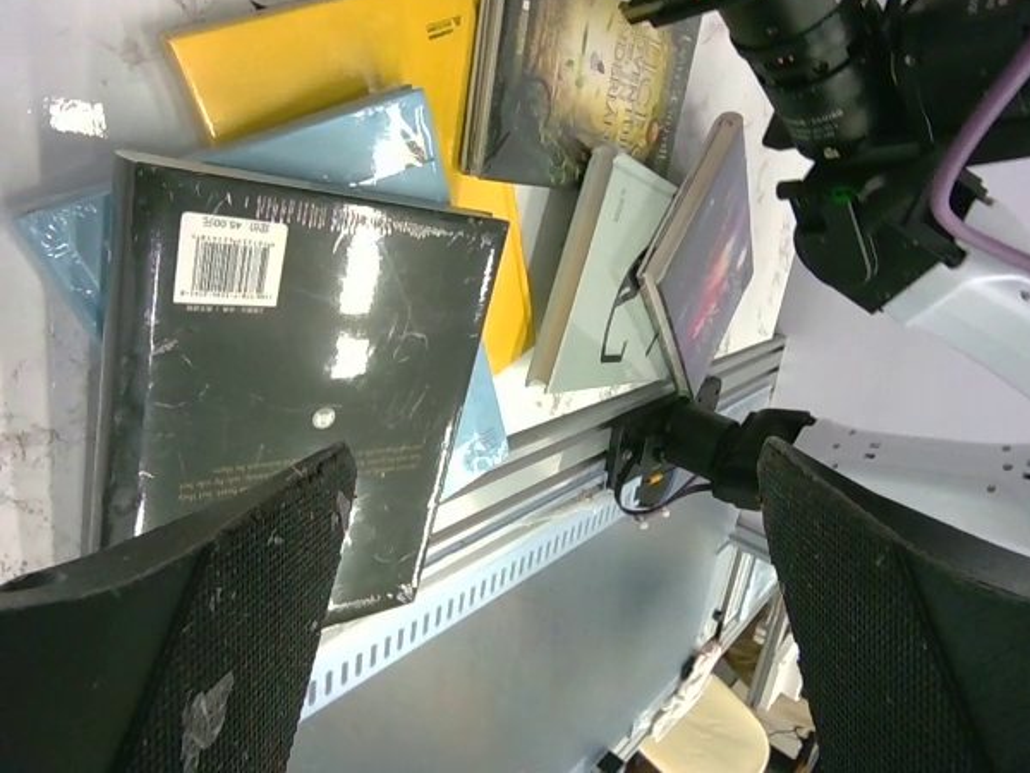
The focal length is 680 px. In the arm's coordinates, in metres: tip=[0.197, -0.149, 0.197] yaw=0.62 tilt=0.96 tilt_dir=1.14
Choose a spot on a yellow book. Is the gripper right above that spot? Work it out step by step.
Yellow book: at (265, 69)
Going straight down, the gripper lands at: (221, 298)
Gap right in the picture ≈ 0.046 m
Gap up in the picture ≈ 0.072 m
Picture right, in the arm's axes = (cos(yaw), sin(yaw)) = (cos(0.62), sin(0.62)) = (0.814, 0.581)
Picture up, in the arm's axes = (-sin(yaw), cos(yaw)) = (-0.581, 0.814)
Move = gap right × picture right + gap up × picture up = 0.046 × (0.814, 0.581) + 0.072 × (-0.581, 0.814) = (-0.004, 0.085) m
Goal = tip + move = (0.197, -0.149) + (-0.004, 0.085) = (0.193, -0.064) m
Length of the move = √((-0.004)² + 0.085²) = 0.085 m
Lined up (within 0.02 m)? 0.085 ≥ 0.02, so no
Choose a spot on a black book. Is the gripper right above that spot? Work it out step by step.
Black book: at (292, 318)
Going straight down, the gripper lands at: (221, 298)
Gap right in the picture ≈ 0.024 m
Gap up in the picture ≈ -0.015 m
Picture right, in the arm's axes = (cos(yaw), sin(yaw)) = (cos(0.62), sin(0.62)) = (0.814, 0.581)
Picture up, in the arm's axes = (-sin(yaw), cos(yaw)) = (-0.581, 0.814)
Move = gap right × picture right + gap up × picture up = 0.024 × (0.814, 0.581) + (-0.015) × (-0.581, 0.814) = (0.028, 0.002) m
Goal = tip + move = (0.197, -0.149) + (0.028, 0.002) = (0.225, -0.147) m
Length of the move = √(0.028² + 0.002²) = 0.028 m
Lined up (within 0.02 m)? 0.028 ≥ 0.02, so no
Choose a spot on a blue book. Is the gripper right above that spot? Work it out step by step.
Blue book: at (371, 145)
Going straight down, the gripper lands at: (221, 298)
Gap right in the picture ≈ 0.073 m
Gap up in the picture ≈ 0.042 m
Picture right, in the arm's axes = (cos(yaw), sin(yaw)) = (cos(0.62), sin(0.62)) = (0.814, 0.581)
Picture up, in the arm's axes = (-sin(yaw), cos(yaw)) = (-0.581, 0.814)
Move = gap right × picture right + gap up × picture up = 0.073 × (0.814, 0.581) + 0.042 × (-0.581, 0.814) = (0.035, 0.077) m
Goal = tip + move = (0.197, -0.149) + (0.035, 0.077) = (0.232, -0.072) m
Length of the move = √(0.035² + 0.077²) = 0.085 m
Lined up (within 0.02 m)? 0.085 ≥ 0.02, so no
